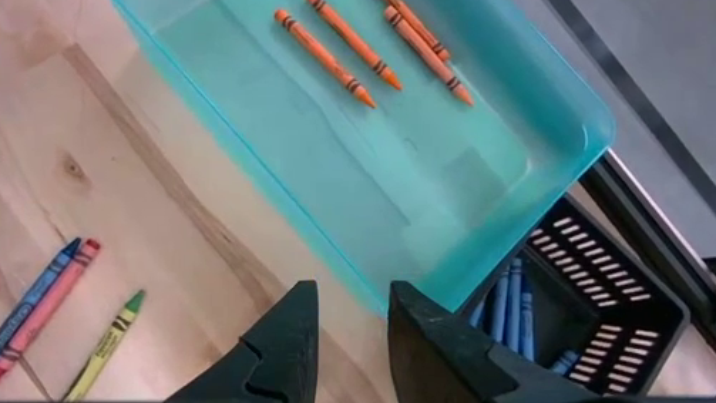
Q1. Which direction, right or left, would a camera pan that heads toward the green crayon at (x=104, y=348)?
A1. left

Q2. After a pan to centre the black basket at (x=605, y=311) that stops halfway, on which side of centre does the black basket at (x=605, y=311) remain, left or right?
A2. right

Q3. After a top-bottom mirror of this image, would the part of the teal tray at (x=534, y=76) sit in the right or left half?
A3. right

